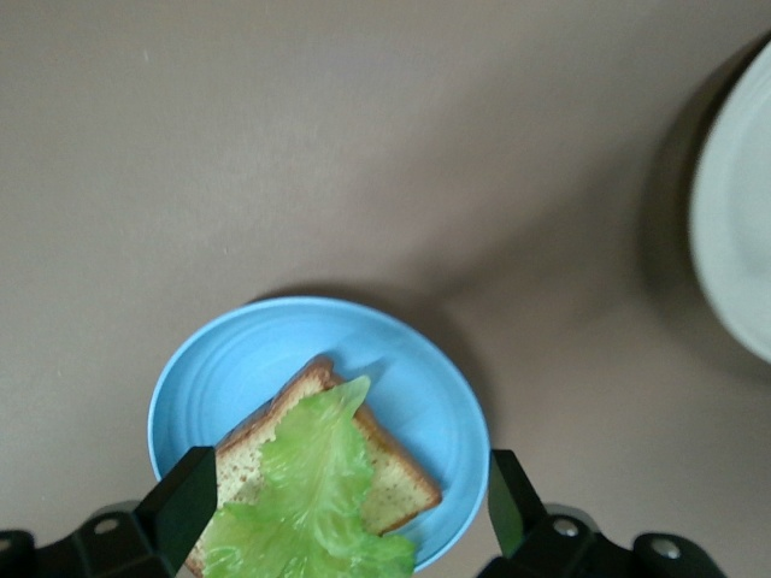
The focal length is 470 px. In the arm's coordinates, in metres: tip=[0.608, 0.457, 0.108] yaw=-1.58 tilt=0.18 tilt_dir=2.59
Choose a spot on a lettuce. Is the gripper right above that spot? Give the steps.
Lettuce: pixel (304, 530)
Going straight down, the gripper lands at: (383, 350)
Error right in the picture ≈ -0.041 m
Error up in the picture ≈ -0.089 m
Picture right, in the arm's axes = (cos(yaw), sin(yaw)) = (cos(-1.58), sin(-1.58)) = (-0.009, -1.000)
Picture up, in the arm's axes = (-sin(yaw), cos(yaw)) = (1.000, -0.009)
Move = error right × picture right + error up × picture up = -0.041 × (-0.009, -1.000) + (-0.089) × (1.000, -0.009) = (-0.089, 0.042) m
New position = tip + move = (0.608, 0.457) + (-0.089, 0.042) = (0.519, 0.499) m
Distance to move = √((-0.089)² + 0.042²) = 0.098 m
Lined up (within 0.02 m)? 0.098 ≥ 0.02, so no
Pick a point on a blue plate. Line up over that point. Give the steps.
Blue plate: pixel (239, 358)
Going straight down, the gripper lands at: (383, 350)
Error right in the picture ≈ -0.084 m
Error up in the picture ≈ -0.007 m
Picture right, in the arm's axes = (cos(yaw), sin(yaw)) = (cos(-1.58), sin(-1.58)) = (-0.009, -1.000)
Picture up, in the arm's axes = (-sin(yaw), cos(yaw)) = (1.000, -0.009)
Move = error right × picture right + error up × picture up = -0.084 × (-0.009, -1.000) + (-0.007) × (1.000, -0.009) = (-0.006, 0.084) m
New position = tip + move = (0.608, 0.457) + (-0.006, 0.084) = (0.602, 0.541) m
Distance to move = √((-0.006)² + 0.084²) = 0.084 m
Already lined up (within 0.02 m)? 0.084 ≥ 0.02, so no
